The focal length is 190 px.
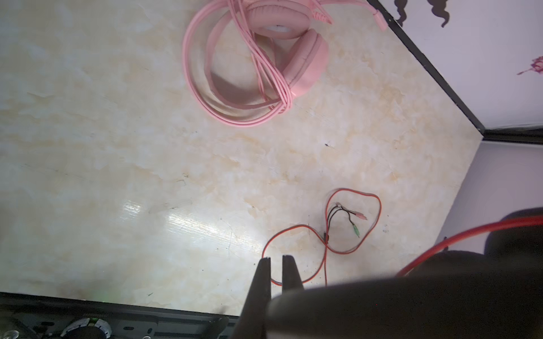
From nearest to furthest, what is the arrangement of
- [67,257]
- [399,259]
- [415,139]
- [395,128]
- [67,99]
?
[67,99]
[67,257]
[395,128]
[415,139]
[399,259]

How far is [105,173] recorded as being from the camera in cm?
29.5

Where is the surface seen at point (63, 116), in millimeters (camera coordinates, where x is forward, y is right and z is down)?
(267, -297, -58)

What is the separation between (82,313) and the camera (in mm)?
312

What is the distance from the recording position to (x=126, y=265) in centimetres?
32.8

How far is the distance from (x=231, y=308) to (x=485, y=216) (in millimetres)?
827

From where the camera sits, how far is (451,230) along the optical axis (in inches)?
26.78

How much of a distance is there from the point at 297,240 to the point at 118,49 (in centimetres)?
46.1

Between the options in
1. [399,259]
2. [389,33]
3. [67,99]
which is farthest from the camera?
[399,259]

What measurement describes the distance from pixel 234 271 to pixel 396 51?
0.600 meters

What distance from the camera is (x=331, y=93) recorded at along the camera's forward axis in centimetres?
41.1

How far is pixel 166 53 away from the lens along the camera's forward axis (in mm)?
295

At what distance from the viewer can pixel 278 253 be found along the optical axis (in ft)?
1.424

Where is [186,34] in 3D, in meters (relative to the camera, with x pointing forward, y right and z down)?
(0.294, -0.137, -0.184)

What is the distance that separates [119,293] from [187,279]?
4.24 inches

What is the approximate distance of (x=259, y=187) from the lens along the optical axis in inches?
15.34

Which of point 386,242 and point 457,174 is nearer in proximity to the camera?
point 386,242

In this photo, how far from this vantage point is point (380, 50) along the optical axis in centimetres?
43.7

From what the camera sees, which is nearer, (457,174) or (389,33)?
(389,33)

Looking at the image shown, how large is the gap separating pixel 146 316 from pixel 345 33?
0.647m

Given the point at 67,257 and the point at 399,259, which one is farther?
the point at 399,259

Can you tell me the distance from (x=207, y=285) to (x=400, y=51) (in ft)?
2.161

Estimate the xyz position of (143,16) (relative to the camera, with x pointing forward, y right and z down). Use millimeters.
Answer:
(278, -192, -199)
